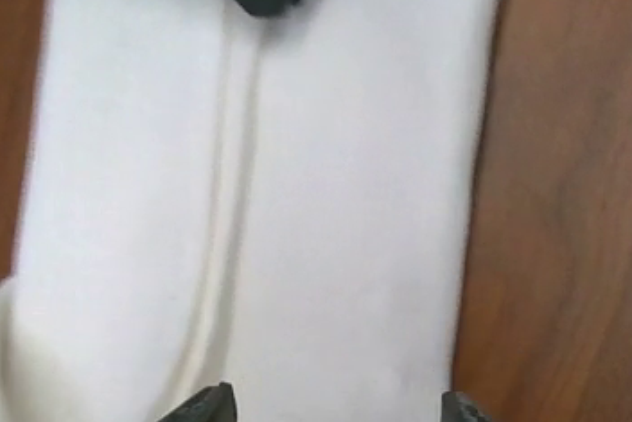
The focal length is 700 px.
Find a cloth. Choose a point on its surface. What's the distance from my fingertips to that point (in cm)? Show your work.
Where the fingertips would meet: at (335, 407), depth ≈ 14.8 cm
Cloth: at (245, 209), depth ≈ 24.1 cm
Ahead = object depth - fingertip depth = 24.1 - 14.8 = 9.3 cm
Right of the fingertips ≈ -3.6 cm
Down from the fingertips ≈ -5.3 cm
Distance = sqrt(ahead^2 + right^2 + down^2) = sqrt(9.3^2 + (-3.6)^2 + (-5.3)^2) = 11.3 cm
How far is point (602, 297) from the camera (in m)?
0.222
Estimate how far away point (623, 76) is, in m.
0.219
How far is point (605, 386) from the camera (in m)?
0.222
